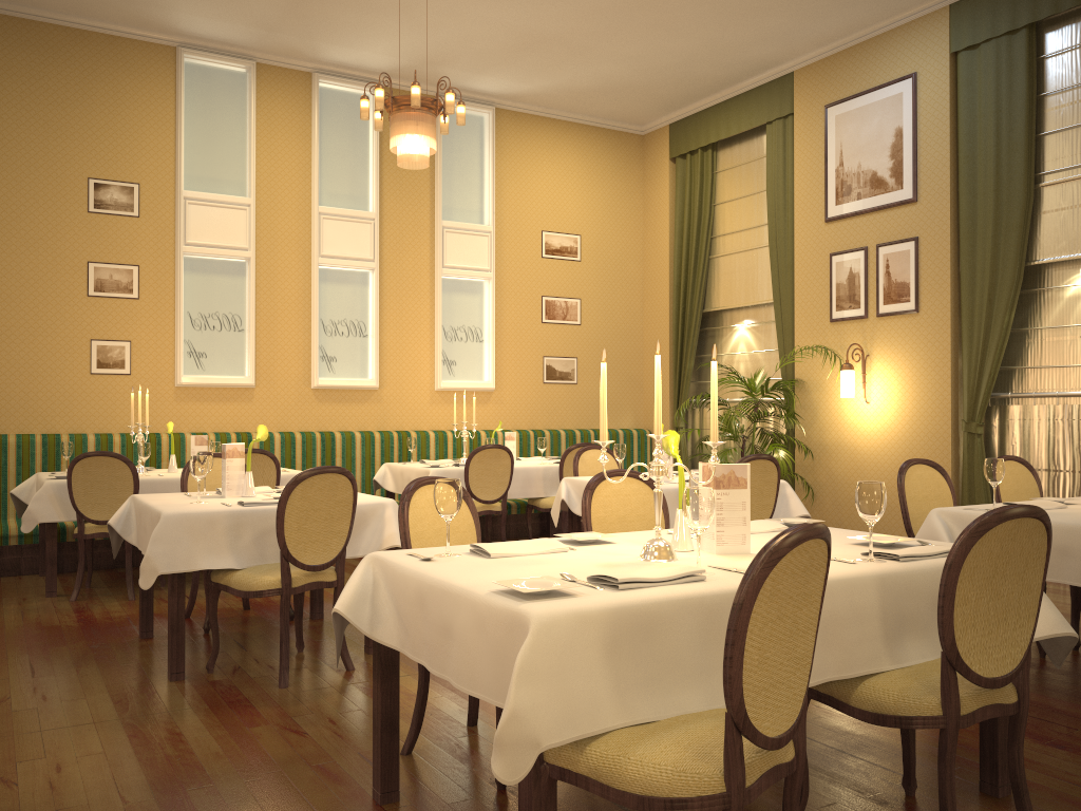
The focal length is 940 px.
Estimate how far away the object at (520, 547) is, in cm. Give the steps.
Edges: (470, 551), (565, 544)
Physical size ≈ 29.4 cm
Apparent size = √((565 - 470)² + (551 - 544)²) = 95 px
Depth = focal length × physical size / apparent size = 940 × 29.4 / 95 = 290.9 cm
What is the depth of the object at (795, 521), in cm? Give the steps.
Edges: (779, 523), (824, 520)
Physical size ≈ 17.0 cm
Apparent size = √((824 - 779)² + (523 - 520)²) = 45 px
Depth = focal length × physical size / apparent size = 940 × 17.0 / 45 = 355.1 cm
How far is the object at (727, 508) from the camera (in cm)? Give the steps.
Edges: (724, 463), (725, 554)
Physical size ≈ 27.8 cm
Apparent size = √((725 - 724)² + (554 - 463)²) = 91 px
Depth = focal length × physical size / apparent size = 940 × 27.8 / 91 = 287.2 cm
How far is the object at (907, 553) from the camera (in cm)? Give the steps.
Edges: (873, 552), (948, 552)
Physical size ≈ 22.4 cm
Apparent size = 948 - 873 = 75 px
Depth = focal length × physical size / apparent size = 940 × 22.4 / 75 = 280.7 cm
